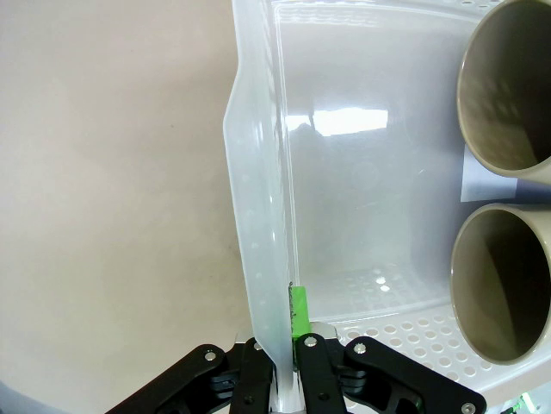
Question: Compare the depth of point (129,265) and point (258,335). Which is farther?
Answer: Point (129,265)

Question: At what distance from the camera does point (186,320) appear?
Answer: 8.2 inches

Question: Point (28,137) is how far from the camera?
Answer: 6.6 inches

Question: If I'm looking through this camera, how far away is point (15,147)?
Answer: 6.7 inches

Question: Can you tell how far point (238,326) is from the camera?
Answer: 8.1 inches

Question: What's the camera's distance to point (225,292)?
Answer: 7.8 inches

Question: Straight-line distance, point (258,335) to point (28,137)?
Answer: 8.1 inches

